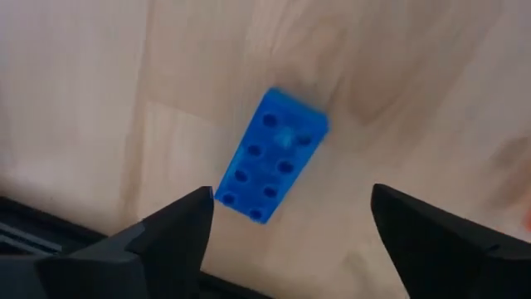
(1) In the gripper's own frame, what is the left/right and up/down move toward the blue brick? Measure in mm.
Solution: Left 7 millimetres, up 9 millimetres
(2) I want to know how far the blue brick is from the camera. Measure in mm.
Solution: About 129 millimetres
